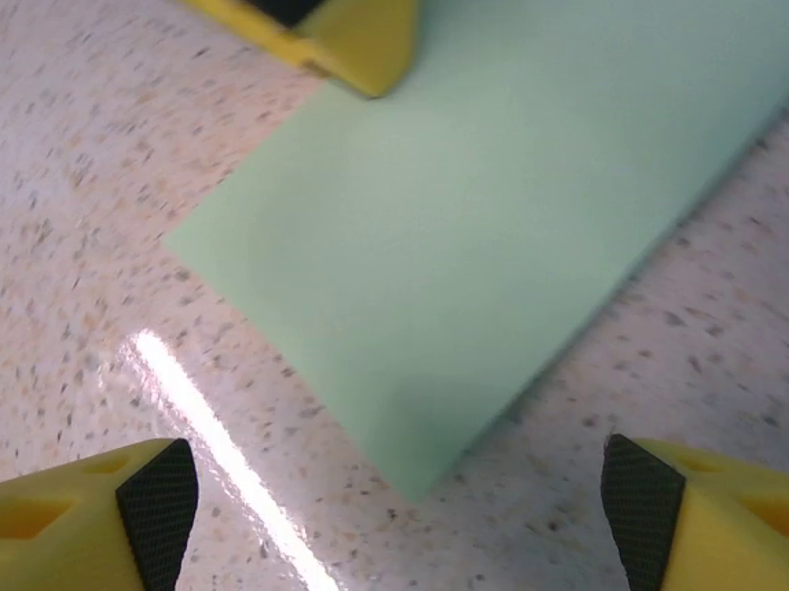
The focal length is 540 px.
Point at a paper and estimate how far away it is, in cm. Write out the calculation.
Pixel: (502, 194)
Edge pixels: (423, 21), (652, 249)
Apparent size = √((652 - 423)² + (249 - 21)²) = 323 px
Actual size ≈ 9.8 cm
Distance = focal length × actual size / apparent size = 540 × 9.8 / 323 = 16.4 cm
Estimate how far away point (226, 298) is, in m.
0.161
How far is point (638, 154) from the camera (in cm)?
15.0
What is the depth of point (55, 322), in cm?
16.8
